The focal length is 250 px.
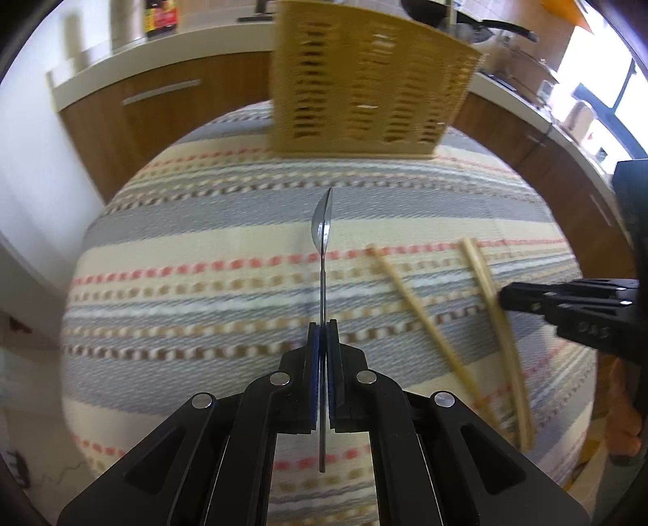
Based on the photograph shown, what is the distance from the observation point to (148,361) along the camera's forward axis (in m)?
0.115

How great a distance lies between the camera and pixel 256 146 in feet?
0.706

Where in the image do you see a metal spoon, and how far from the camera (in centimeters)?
(323, 227), 16.2 centimeters

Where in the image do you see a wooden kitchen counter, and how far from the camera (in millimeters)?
[162,97], 266 millimeters

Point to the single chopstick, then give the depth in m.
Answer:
[409,300], 0.160 m

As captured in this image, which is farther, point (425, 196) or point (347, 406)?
point (425, 196)

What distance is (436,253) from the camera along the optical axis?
18.2 cm

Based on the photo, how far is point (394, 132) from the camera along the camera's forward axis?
206 millimetres

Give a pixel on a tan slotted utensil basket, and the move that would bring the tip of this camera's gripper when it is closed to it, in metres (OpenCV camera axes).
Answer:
(365, 81), offset (0.033, -0.182, 0.022)

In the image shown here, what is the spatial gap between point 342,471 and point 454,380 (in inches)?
3.57

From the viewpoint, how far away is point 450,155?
0.263 meters

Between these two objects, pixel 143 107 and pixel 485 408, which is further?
pixel 143 107

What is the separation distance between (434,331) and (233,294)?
0.431ft

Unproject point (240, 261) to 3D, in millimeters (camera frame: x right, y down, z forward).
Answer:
(-54, -5, 156)

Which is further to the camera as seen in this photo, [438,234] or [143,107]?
[143,107]

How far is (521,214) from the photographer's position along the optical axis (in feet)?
0.787

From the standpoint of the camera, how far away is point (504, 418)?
123 millimetres

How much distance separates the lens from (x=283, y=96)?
0.158 meters

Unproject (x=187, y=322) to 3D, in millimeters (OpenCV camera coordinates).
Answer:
(-82, 32, 132)

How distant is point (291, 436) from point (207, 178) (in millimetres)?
202

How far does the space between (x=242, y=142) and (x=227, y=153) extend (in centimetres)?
2.1
